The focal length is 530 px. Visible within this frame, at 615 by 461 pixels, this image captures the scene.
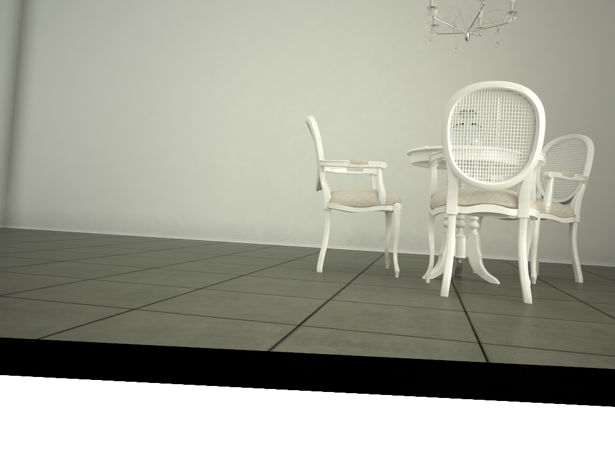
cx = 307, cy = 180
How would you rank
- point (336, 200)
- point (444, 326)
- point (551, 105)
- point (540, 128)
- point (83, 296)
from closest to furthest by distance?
1. point (444, 326)
2. point (83, 296)
3. point (540, 128)
4. point (336, 200)
5. point (551, 105)

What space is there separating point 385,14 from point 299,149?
182 centimetres

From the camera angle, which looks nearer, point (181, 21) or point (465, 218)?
point (465, 218)

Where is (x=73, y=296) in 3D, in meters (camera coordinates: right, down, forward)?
(-0.94, 0.47, 2.13)

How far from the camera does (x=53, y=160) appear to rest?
6.85 m

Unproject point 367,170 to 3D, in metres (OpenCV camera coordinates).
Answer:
(0.45, -0.08, 3.94)

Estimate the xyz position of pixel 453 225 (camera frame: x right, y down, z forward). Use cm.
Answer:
(74, 23, 269)

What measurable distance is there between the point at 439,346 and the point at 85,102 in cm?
632

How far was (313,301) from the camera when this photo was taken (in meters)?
2.29

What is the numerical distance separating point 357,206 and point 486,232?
275cm

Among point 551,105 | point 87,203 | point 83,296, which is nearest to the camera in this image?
point 83,296

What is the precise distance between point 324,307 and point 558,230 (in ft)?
13.7

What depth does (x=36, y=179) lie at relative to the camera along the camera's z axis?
22.6 feet

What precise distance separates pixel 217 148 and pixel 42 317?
4737 mm

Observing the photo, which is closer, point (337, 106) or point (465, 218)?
point (465, 218)

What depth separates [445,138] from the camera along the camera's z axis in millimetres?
2656

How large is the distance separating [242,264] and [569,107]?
155 inches

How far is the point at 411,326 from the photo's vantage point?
1862mm

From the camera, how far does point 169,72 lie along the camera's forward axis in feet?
21.6

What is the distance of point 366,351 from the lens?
1.49 m

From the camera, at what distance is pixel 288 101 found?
622cm

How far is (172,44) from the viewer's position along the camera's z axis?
6.60 metres

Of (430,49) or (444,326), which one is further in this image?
(430,49)
